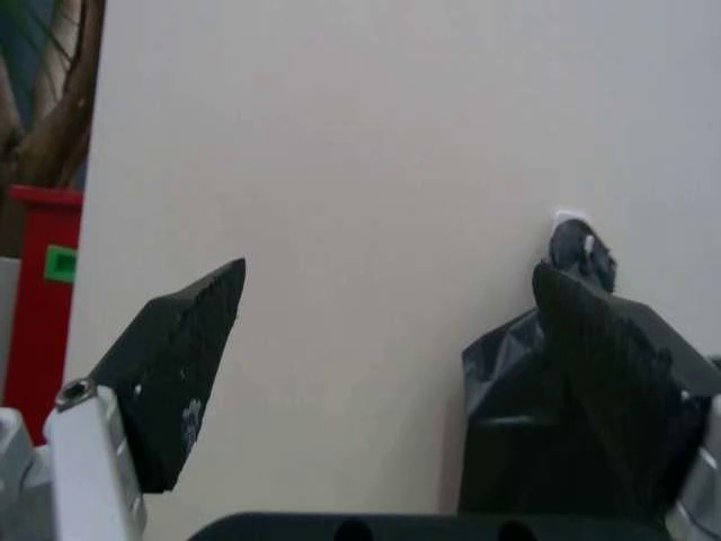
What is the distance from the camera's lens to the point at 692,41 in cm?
49.2

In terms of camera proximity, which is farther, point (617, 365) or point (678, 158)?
point (678, 158)

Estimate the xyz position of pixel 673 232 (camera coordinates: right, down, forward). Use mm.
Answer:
(428, -47, 492)

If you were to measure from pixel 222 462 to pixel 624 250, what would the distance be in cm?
55.8

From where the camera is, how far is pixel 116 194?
0.427 meters

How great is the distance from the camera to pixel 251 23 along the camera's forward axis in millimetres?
439

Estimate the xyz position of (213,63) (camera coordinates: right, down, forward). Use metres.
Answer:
(-0.175, -0.194, 0.435)

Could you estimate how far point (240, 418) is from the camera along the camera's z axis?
1.444 feet

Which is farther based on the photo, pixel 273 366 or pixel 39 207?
pixel 39 207

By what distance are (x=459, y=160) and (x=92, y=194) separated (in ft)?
1.461

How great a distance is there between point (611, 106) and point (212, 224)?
1.744 feet

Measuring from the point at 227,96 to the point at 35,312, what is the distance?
1.312ft

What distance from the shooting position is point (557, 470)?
42.3 cm

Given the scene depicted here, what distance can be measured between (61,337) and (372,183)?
0.503 metres

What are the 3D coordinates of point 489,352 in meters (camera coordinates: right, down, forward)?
(0.154, 0.065, 0.429)

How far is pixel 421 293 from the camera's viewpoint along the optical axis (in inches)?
18.13

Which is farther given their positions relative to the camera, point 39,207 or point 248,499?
point 39,207

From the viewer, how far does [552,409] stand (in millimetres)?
425

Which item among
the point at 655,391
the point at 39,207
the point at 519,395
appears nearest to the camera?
the point at 655,391

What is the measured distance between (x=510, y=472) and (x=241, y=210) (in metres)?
0.389

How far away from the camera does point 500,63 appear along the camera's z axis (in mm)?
469

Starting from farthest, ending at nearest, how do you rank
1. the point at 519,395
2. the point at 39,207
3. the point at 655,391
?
the point at 39,207 > the point at 519,395 > the point at 655,391

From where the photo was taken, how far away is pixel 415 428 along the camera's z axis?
0.459m
